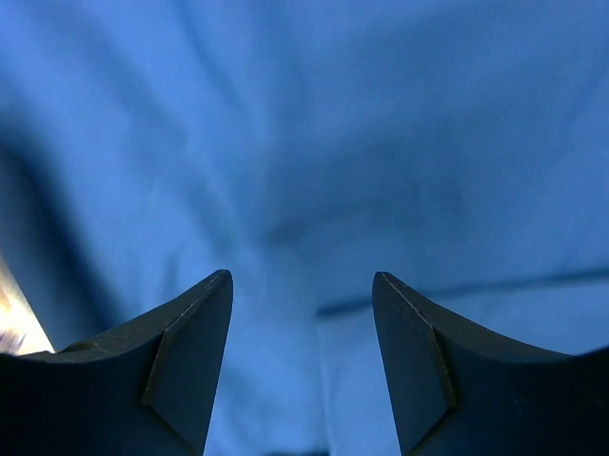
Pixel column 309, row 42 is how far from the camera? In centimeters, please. 15.0
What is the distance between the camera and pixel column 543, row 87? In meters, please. 0.153
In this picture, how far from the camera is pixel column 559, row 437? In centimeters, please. 4.4
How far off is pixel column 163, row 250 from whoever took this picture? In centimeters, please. 18.3
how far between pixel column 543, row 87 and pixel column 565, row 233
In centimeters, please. 6.8
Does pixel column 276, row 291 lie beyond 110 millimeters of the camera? yes
